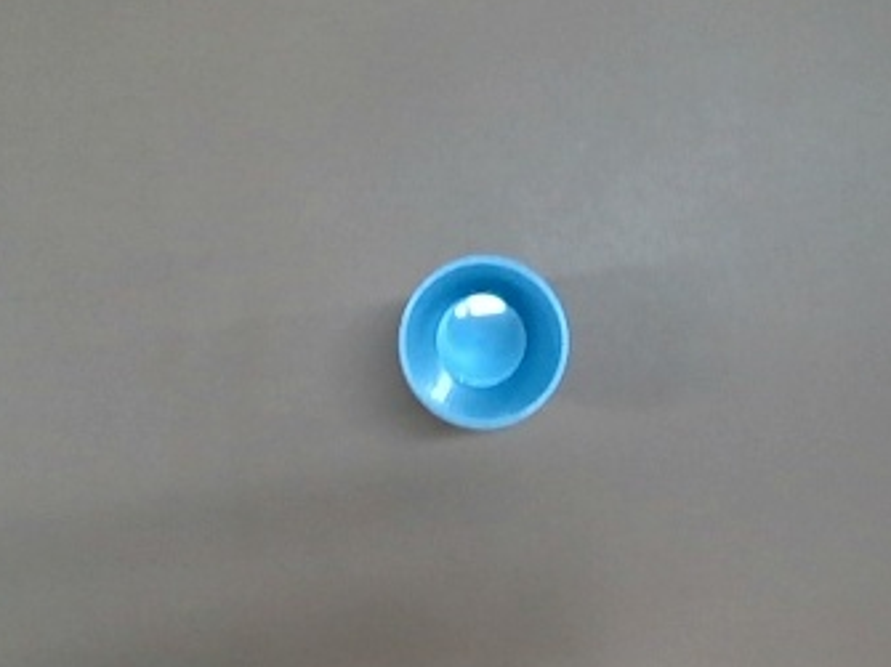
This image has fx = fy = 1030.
Q1. I'm curious how wide the blue cup is.
(A) 2.3 inches
(B) 3.5 inches
(C) 5.4 inches
(D) 1.5 inches
A1. B

Q2. Find the distance between the blue cup and the camera.
(A) 22.9 inches
(B) 35.1 inches
A2. A

